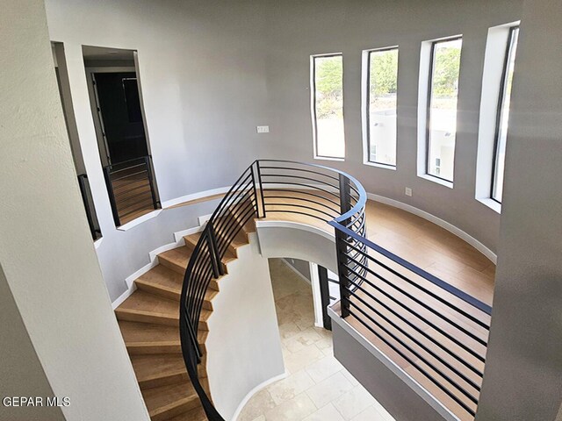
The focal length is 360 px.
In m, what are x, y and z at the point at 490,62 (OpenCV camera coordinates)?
(2.12, -1.50, 3.62)

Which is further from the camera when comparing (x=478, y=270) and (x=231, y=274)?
(x=231, y=274)

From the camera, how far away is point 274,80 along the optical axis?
612 centimetres

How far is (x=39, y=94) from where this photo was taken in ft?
2.69

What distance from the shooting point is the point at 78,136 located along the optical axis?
411 cm

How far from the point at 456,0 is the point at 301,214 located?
3.01 metres

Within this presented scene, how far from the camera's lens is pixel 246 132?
6285 mm

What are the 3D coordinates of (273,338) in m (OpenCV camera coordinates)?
(-0.12, 2.03, 5.63)

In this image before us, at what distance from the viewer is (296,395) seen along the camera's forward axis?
5.41 metres

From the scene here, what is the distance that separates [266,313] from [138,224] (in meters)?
2.33

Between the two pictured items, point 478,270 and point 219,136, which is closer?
point 478,270

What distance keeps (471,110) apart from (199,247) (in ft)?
10.8

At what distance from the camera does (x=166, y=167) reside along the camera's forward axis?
5566mm

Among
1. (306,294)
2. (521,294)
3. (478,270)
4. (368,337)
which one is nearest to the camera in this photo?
(521,294)

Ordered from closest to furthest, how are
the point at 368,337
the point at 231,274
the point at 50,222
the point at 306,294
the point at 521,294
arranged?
the point at 50,222, the point at 521,294, the point at 368,337, the point at 231,274, the point at 306,294

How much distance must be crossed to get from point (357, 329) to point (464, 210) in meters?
2.33

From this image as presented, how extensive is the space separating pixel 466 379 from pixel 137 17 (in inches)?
213

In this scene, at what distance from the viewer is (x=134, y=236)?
5004 millimetres

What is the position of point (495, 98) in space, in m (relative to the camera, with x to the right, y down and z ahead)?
(2.22, -1.16, 3.70)

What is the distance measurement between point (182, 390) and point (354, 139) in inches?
169

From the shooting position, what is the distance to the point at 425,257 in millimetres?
4008

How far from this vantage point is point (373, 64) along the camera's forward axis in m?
5.30

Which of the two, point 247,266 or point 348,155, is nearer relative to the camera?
point 247,266
